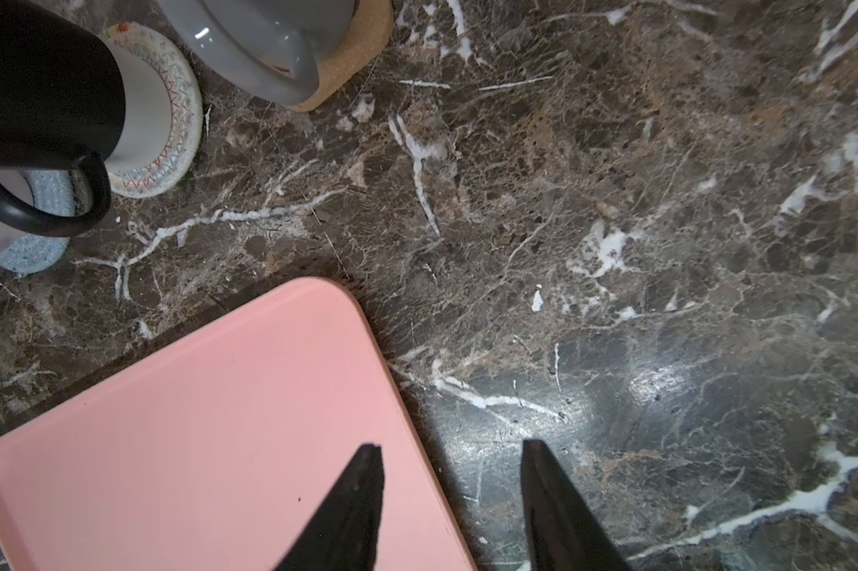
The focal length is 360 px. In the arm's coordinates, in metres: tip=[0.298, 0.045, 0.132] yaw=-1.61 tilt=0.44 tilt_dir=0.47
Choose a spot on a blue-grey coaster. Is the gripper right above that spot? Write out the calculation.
Blue-grey coaster: pixel (31, 254)
Where the gripper would land: (495, 327)
Error right in the image ≈ -0.347 m
Error up in the image ≈ 0.037 m
Image right, in the arm's axes = (cos(yaw), sin(yaw)) = (cos(-1.61), sin(-1.61)) = (-0.039, -0.999)
Image up, in the arm's axes = (-sin(yaw), cos(yaw)) = (0.999, -0.039)
Move = error right × image right + error up × image up = -0.347 × (-0.039, -0.999) + 0.037 × (0.999, -0.039) = (0.050, 0.345) m
New position = tip + move = (0.298, 0.045) + (0.050, 0.345) = (0.348, 0.390) m
Length of the move = √(0.050² + 0.345²) = 0.349 m
Lined up (within 0.02 m)? 0.349 ≥ 0.02, so no
